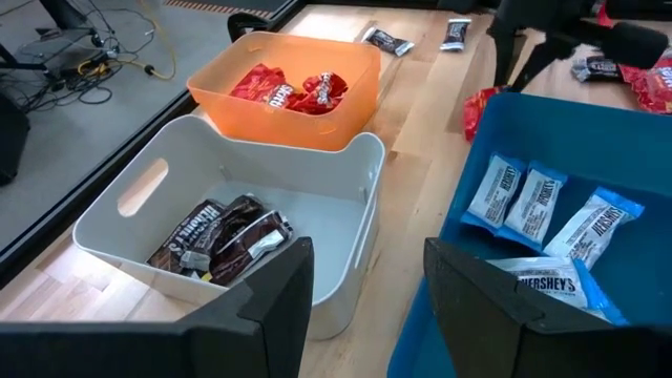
<question>find the forward offset of the grey tray at (327, 227) from the fingertips along the gripper's axis
(in inches)</question>
<answer>Something like 7 inches.</answer>
<question>The grey tray at (327, 227) is to the right of the end effector, true?</question>
<answer>No</answer>
